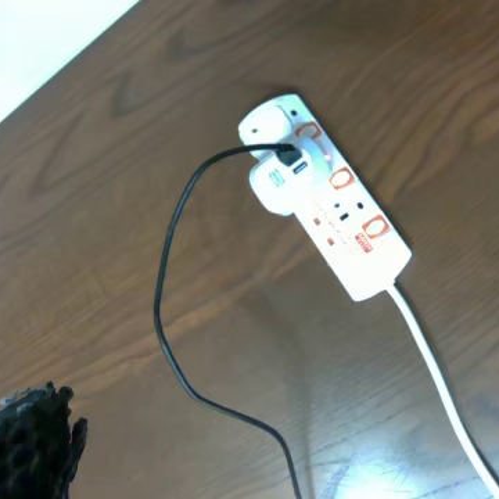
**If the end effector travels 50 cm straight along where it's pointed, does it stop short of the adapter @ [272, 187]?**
No.

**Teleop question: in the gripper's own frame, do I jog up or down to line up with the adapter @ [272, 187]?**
Down.

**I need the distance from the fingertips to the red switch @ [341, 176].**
33.3 cm.

